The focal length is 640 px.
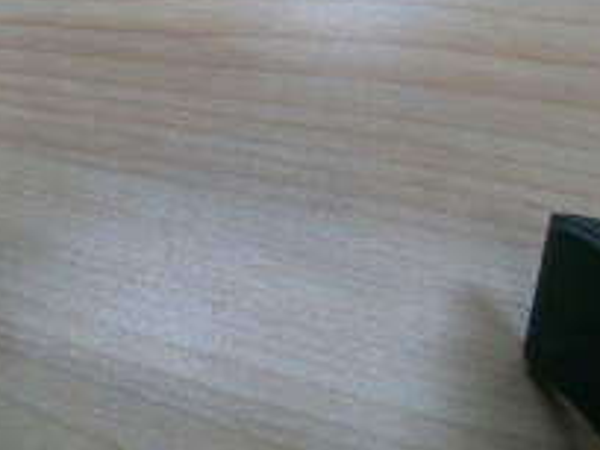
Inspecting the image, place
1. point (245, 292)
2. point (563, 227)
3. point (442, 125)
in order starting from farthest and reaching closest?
point (442, 125)
point (245, 292)
point (563, 227)

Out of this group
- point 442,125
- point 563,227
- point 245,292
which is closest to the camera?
point 563,227

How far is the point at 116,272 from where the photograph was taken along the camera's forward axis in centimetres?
10.0

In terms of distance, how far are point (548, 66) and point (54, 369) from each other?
0.108m

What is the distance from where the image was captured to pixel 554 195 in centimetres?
12.0

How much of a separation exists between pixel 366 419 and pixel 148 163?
2.12 inches

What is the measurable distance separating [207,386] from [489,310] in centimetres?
4.6

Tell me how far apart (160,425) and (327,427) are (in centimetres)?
2.4

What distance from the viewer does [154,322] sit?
9.8 cm

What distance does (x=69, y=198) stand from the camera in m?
0.104

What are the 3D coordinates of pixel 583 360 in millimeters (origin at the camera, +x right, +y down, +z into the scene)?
(32, 16, 83)

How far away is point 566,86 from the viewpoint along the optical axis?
0.132 meters

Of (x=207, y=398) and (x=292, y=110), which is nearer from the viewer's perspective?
(x=207, y=398)

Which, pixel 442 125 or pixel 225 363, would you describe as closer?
pixel 225 363

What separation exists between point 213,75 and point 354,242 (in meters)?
0.041

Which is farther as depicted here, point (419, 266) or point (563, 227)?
point (419, 266)

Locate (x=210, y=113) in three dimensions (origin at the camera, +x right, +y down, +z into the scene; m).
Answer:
(-0.017, -0.021, 0.116)

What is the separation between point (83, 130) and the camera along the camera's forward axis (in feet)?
0.360

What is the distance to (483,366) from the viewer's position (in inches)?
4.12

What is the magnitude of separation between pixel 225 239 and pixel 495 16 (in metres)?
0.075

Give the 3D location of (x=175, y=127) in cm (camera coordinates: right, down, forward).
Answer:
(-2.3, -1.8, 11.3)

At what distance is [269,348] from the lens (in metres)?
0.099

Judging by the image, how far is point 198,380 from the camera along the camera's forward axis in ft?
0.313
